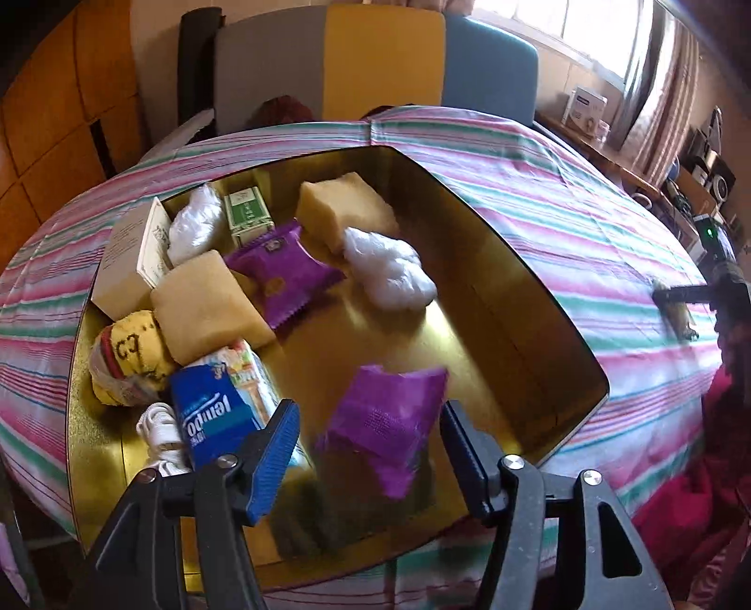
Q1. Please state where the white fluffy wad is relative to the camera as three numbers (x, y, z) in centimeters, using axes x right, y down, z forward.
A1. (1.2, -3.1, 16.6)

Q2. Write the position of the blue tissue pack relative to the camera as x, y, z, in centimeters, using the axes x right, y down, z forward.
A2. (-7.5, 4.4, 11.8)

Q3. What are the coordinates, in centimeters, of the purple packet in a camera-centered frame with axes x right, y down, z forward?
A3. (0.7, 4.2, 12.0)

